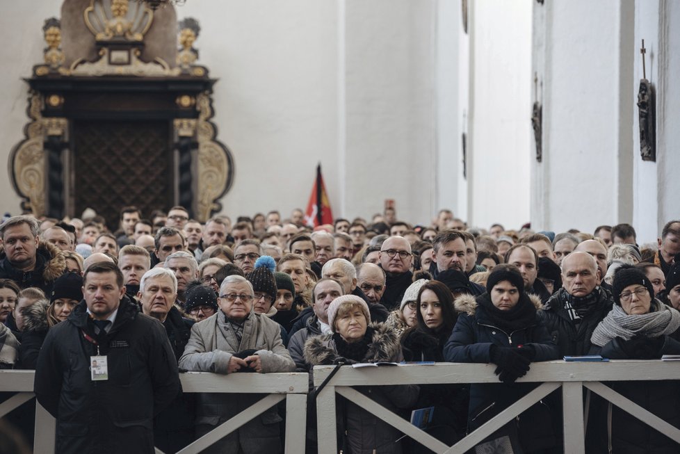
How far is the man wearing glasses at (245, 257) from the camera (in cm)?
1831.1
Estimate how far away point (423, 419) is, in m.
11.911
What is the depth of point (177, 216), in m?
24.255
